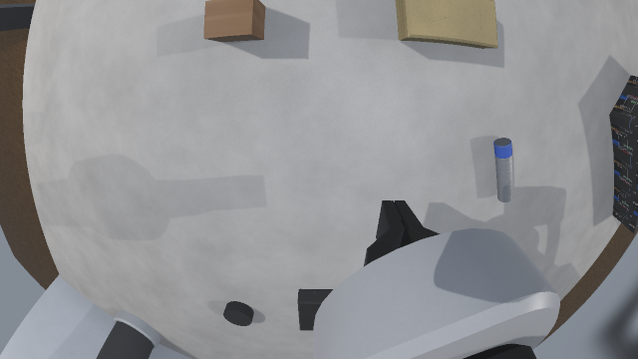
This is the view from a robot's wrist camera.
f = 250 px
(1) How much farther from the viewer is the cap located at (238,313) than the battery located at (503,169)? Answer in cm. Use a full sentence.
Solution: Taking the battery located at (503,169) as the reference, the cap located at (238,313) is farther away by 7.4 cm.
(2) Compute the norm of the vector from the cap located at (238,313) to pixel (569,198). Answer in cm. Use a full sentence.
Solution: From the cap located at (238,313) to pixel (569,198) it is 37.6 cm.
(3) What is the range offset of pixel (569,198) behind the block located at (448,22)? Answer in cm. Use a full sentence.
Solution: The extra depth of pixel (569,198) over the block located at (448,22) is 6.7 cm.
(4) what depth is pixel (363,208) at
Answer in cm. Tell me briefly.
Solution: From the lens, pixel (363,208) is about 17.4 cm away.
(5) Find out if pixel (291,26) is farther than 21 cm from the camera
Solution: No
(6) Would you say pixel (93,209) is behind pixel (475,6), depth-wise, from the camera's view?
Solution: Yes
